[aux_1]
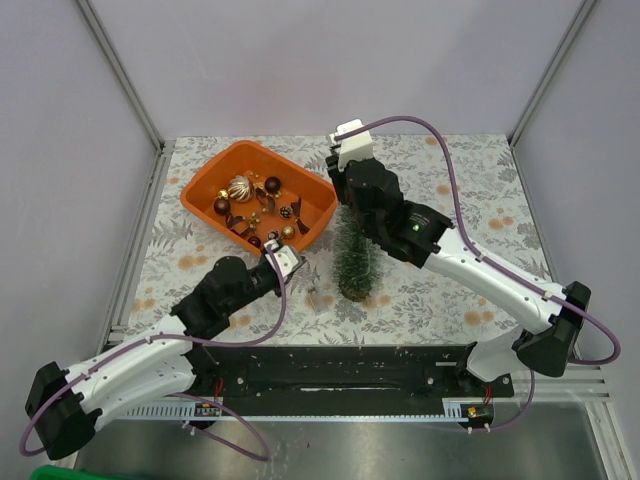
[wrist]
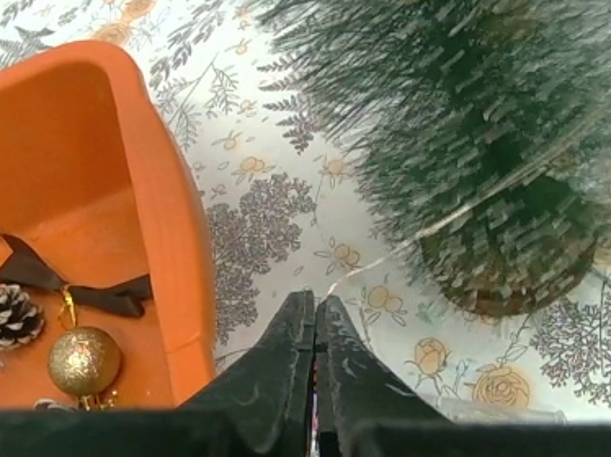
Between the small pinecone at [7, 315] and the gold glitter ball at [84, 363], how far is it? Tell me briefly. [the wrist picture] It's about 6.2 centimeters.
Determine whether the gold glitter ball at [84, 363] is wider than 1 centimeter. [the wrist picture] yes
